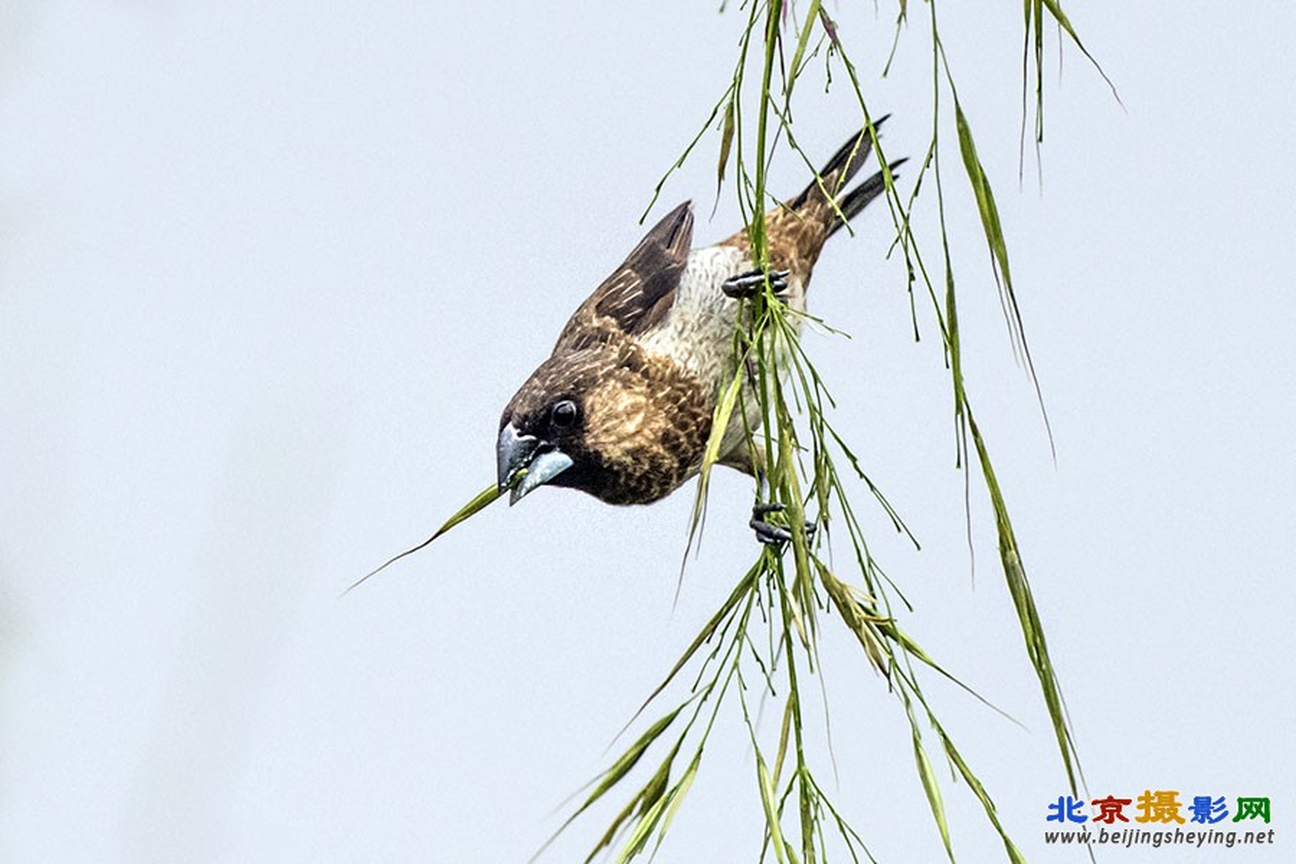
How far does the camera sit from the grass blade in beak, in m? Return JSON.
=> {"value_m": 0.530}
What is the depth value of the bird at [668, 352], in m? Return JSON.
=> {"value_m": 0.583}
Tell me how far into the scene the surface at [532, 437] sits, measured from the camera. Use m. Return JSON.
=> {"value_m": 0.571}
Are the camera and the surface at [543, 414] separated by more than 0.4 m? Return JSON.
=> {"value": true}
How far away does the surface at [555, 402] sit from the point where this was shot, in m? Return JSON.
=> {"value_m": 0.573}
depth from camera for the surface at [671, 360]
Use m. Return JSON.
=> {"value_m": 0.582}
